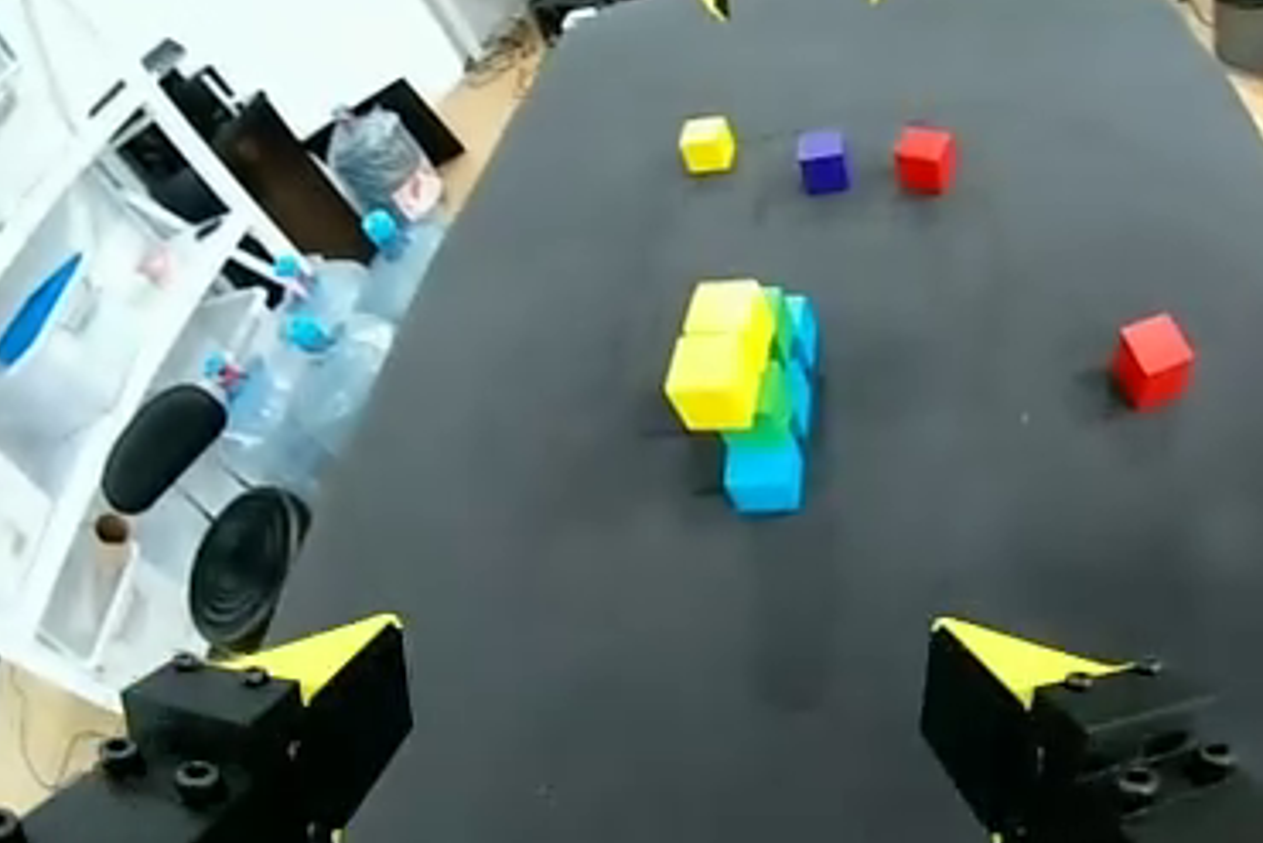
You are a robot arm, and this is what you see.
Input: Could you work out how the yellow cube at (715, 370) must move to reach the red cube at (1155, 360), in terms of the camera's left/right, up/down and forward/back? [cm] Round it.
Output: Right by 21 centimeters, then up by 0 centimeters, then back by 2 centimeters
Input: Would a 7 centimeters gap between the fingers be wide enough for the yellow cube at (715, 370)? Write 1 for yes and 0 for no.
Output: 1
